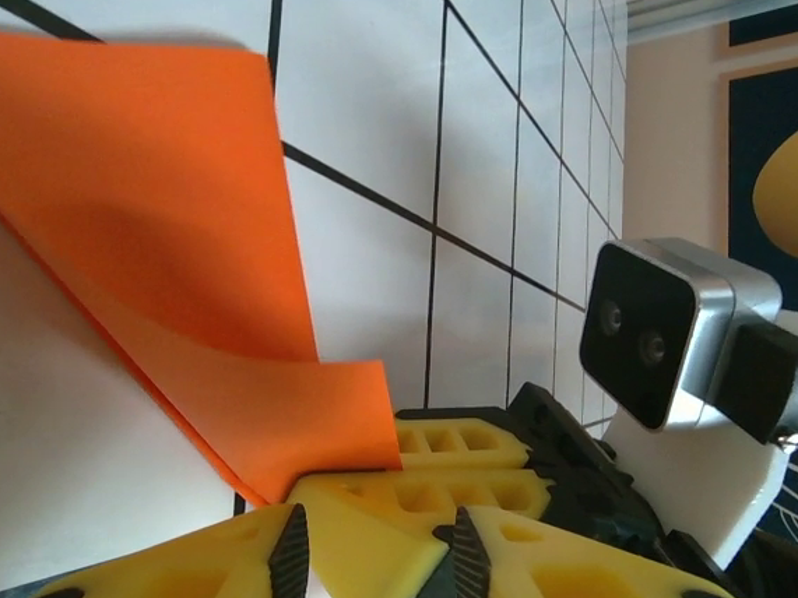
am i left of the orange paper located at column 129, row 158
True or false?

false

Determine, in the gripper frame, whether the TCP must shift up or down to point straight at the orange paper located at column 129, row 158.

up

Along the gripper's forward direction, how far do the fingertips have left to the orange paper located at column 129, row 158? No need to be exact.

4 cm

